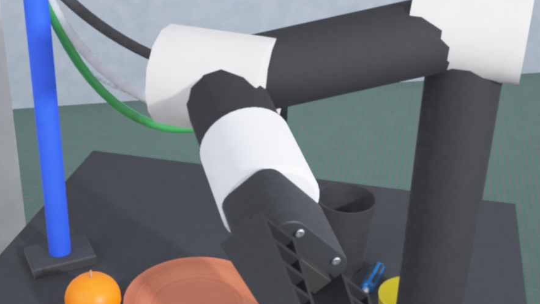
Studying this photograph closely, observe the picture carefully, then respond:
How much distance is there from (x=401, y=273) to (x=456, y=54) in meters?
0.197

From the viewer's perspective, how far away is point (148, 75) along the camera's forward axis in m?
0.547

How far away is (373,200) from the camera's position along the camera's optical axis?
105.2cm

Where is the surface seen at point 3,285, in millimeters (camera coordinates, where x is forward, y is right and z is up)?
(1022, -328, -165)

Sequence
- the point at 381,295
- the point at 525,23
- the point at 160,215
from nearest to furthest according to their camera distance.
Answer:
1. the point at 525,23
2. the point at 381,295
3. the point at 160,215

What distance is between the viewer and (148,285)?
3.325 ft

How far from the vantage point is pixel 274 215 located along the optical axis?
42.4 centimetres

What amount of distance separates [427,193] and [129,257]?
1.870 ft

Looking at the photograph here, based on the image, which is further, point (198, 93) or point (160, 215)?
point (160, 215)

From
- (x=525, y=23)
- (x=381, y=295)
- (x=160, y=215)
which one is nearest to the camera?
(x=525, y=23)

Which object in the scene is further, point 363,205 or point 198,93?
point 363,205

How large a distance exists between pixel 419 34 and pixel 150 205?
730 millimetres

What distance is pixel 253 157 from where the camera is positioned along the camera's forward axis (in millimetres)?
463

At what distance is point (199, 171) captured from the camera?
1.304 metres

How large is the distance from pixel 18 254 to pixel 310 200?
2.355 ft

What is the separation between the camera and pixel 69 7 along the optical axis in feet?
3.066

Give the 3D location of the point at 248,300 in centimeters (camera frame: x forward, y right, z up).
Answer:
(99.6, -2.5, -17.8)

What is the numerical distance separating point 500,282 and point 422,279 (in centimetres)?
46.3

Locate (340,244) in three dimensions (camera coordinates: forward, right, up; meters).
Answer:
(1.037, 0.088, -0.116)

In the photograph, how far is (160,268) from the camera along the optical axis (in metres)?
1.042

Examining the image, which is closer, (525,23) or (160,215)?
(525,23)

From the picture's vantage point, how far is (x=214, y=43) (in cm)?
54.5

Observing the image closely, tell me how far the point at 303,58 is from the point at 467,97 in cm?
11.7
